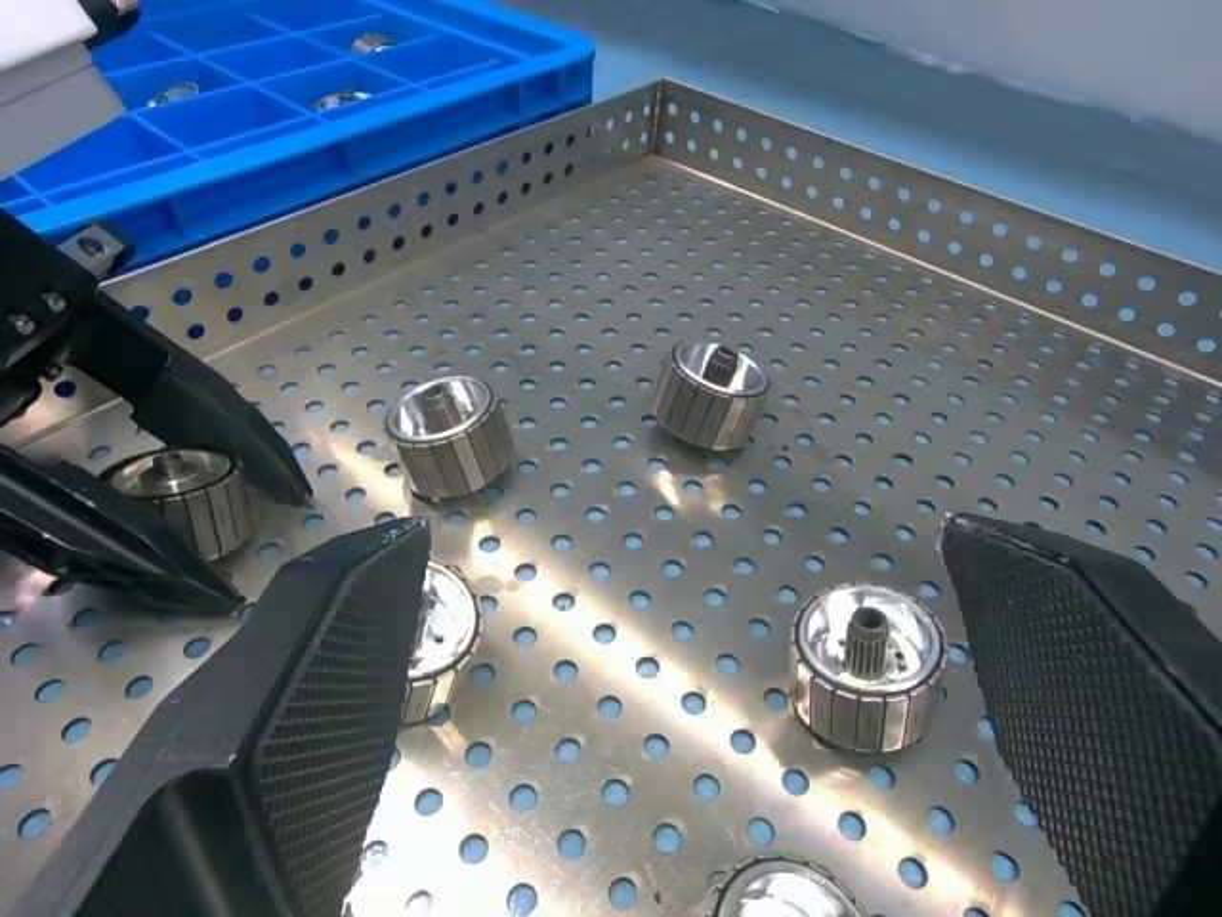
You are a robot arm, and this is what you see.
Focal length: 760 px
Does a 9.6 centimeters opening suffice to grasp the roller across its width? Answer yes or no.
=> Yes.
